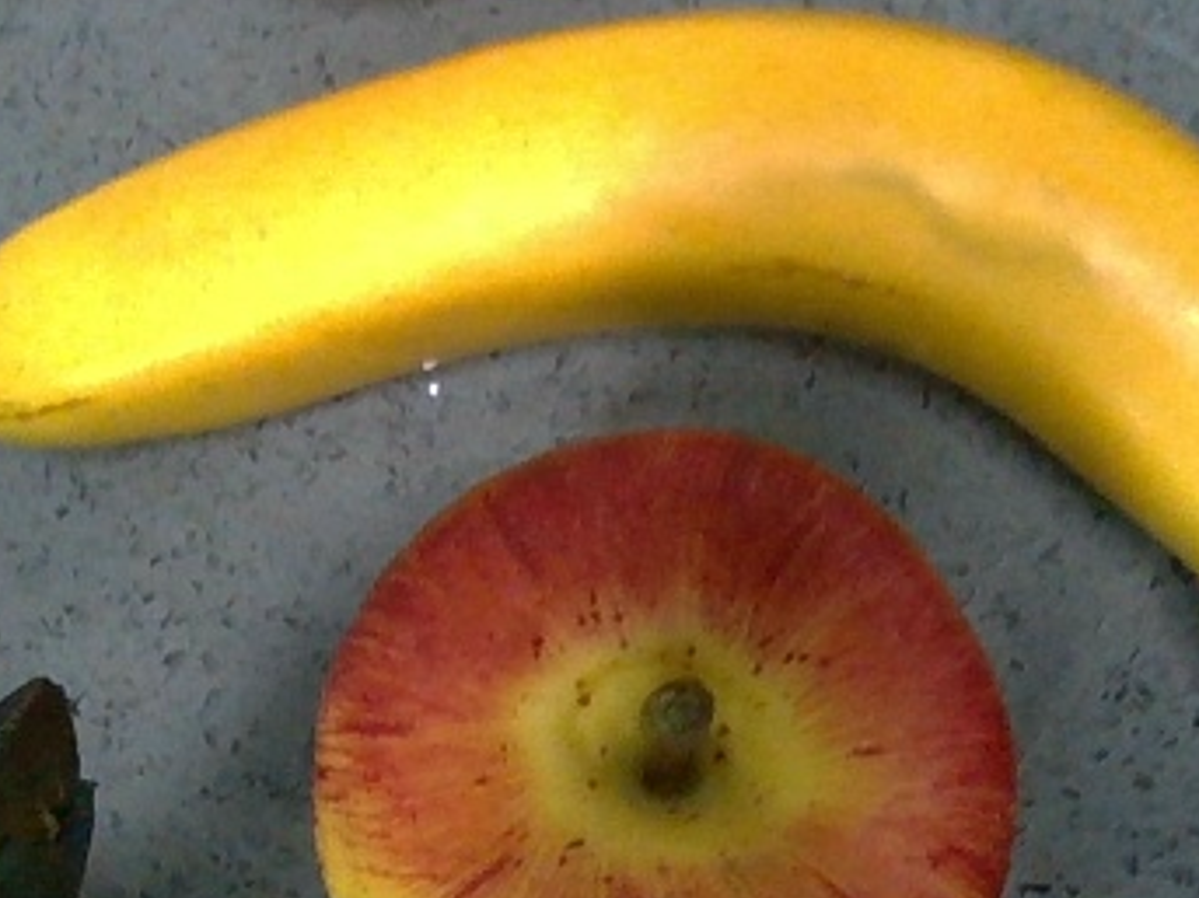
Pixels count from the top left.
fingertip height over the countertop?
0.081 meters.
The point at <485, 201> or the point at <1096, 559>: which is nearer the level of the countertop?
The point at <1096, 559>.
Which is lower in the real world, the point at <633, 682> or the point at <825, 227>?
The point at <825, 227>.
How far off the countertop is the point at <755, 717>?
0.067 meters.
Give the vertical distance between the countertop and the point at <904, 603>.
0.064 meters.
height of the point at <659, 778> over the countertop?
0.067 meters.
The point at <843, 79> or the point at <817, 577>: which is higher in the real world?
The point at <817, 577>.
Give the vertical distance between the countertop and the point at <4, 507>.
0.000 meters.
